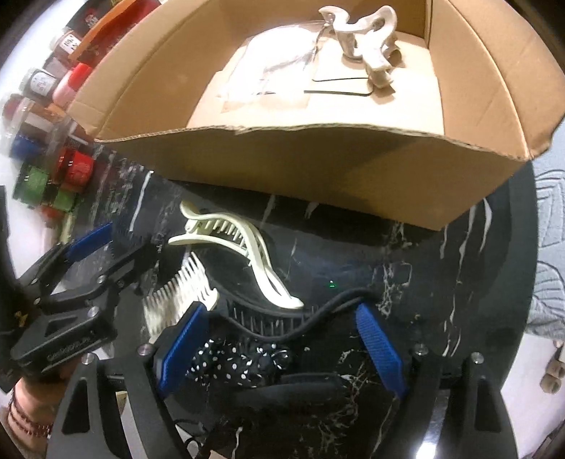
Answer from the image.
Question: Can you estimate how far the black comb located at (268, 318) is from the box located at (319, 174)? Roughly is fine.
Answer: ~8 cm.

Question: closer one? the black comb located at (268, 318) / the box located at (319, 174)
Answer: The box.

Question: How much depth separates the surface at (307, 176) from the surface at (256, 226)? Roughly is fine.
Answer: ~5 cm.

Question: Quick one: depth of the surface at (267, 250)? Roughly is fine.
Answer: ~14 cm.

